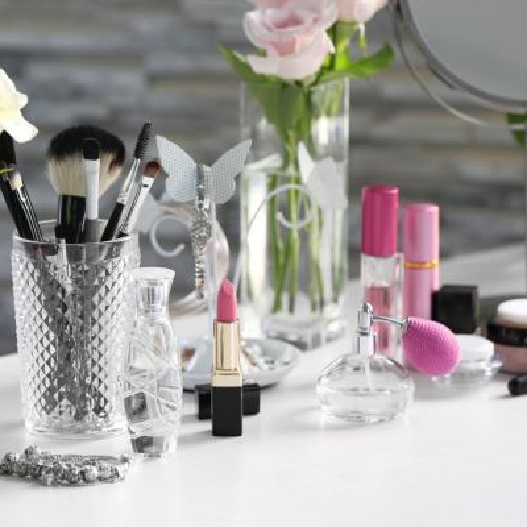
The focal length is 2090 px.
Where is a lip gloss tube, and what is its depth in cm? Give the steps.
Position in the image: (381, 261)
Opposite edges: (377, 186), (386, 355)
Apparent size = sqrt((386 - 377)^2 + (355 - 186)^2) = 169 px
Actual size ≈ 11.1 cm
Depth = focal length * actual size / apparent size = 2090 * 11.1 / 169 = 137.3 cm
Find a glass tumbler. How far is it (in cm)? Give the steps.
Position in the image: (71, 332)
Opposite edges: (50, 221), (71, 435)
Apparent size = sqrt((71 - 50)^2 + (435 - 221)^2) = 215 px
Actual size ≈ 12.6 cm
Depth = focal length * actual size / apparent size = 2090 * 12.6 / 215 = 122.5 cm
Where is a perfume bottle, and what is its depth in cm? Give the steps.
Position in the image: (153, 368)
Opposite edges: (152, 268), (153, 456)
Apparent size = sqrt((153 - 152)^2 + (456 - 268)^2) = 188 px
Actual size ≈ 10.8 cm
Depth = focal length * actual size / apparent size = 2090 * 10.8 / 188 = 120.1 cm
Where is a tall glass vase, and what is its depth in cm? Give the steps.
Position in the image: (293, 215)
Opposite edges: (293, 88), (301, 347)
Apparent size = sqrt((301 - 293)^2 + (347 - 88)^2) = 259 px
Actual size ≈ 18.0 cm
Depth = focal length * actual size / apparent size = 2090 * 18.0 / 259 = 145.3 cm
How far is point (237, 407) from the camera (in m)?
1.229
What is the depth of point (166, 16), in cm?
195.9
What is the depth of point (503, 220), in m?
1.879
